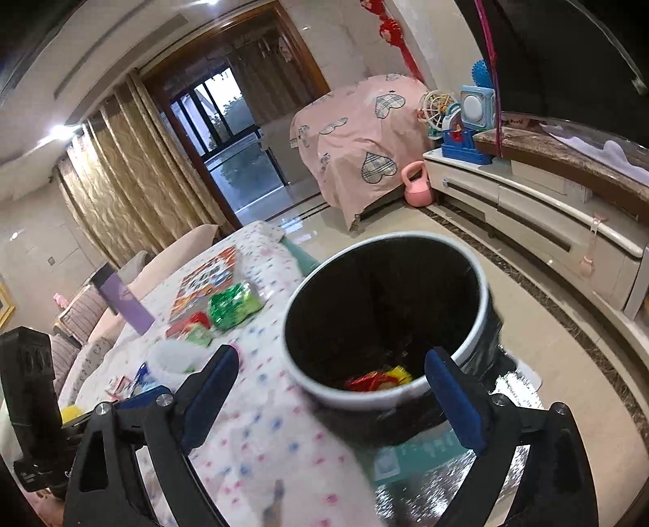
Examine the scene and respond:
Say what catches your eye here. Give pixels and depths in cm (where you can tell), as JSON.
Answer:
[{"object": "pink kettlebell", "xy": [417, 190], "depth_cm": 131.0}, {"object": "TV stand", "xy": [547, 219]}]

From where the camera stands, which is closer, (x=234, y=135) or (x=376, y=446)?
(x=376, y=446)

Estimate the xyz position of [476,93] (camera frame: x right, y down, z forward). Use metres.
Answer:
(0.620, -0.784, 0.697)

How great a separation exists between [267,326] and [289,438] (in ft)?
0.51

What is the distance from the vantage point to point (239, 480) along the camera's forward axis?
15.5cm

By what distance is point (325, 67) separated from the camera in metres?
1.64

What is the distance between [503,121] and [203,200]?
2320 millimetres

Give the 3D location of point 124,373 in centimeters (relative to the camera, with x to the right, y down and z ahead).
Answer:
(-45.4, 21.0, 38.3)

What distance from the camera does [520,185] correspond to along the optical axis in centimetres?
59.2

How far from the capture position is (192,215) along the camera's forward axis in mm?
2080

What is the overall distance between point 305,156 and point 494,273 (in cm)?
166.4

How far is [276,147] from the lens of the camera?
10.497 ft

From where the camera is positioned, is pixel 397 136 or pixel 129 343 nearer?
pixel 129 343

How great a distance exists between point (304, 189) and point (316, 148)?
1303 mm

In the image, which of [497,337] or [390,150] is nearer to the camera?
[497,337]

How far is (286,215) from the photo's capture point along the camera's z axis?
7.880 feet

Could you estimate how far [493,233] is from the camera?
905mm

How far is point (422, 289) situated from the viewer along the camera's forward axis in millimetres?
293
